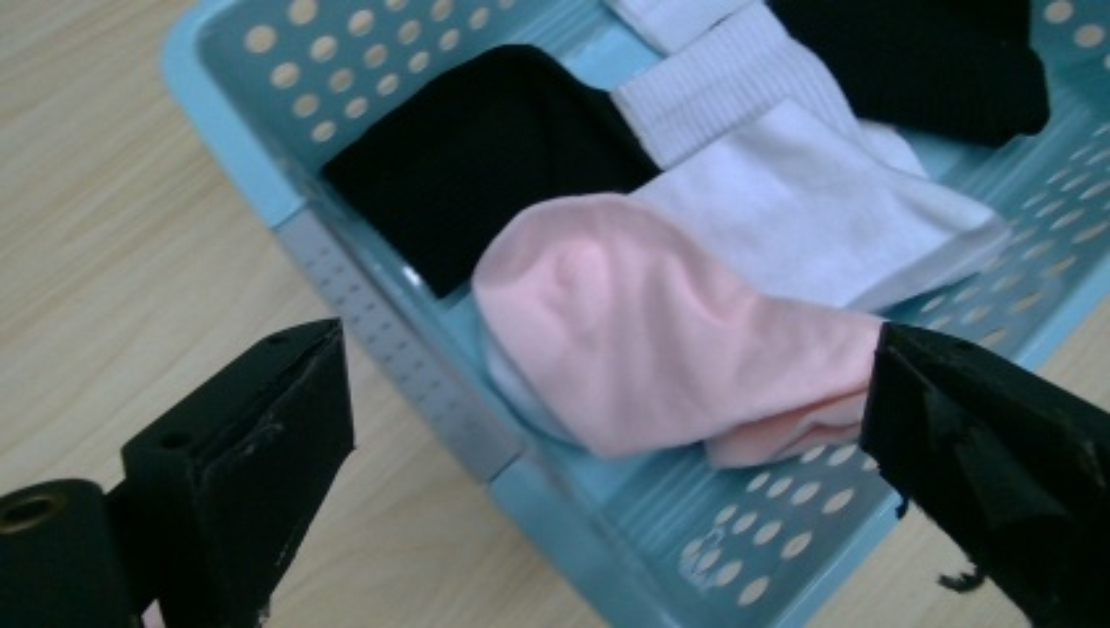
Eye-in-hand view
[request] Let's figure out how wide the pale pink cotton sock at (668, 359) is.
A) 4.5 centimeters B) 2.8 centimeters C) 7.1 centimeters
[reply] C
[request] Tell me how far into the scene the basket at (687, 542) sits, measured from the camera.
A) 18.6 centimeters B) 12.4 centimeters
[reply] A
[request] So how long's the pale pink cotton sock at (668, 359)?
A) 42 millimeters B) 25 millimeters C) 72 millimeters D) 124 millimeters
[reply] D
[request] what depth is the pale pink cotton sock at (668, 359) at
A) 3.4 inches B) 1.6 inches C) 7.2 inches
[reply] C
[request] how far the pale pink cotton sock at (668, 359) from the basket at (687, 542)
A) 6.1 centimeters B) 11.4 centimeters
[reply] A
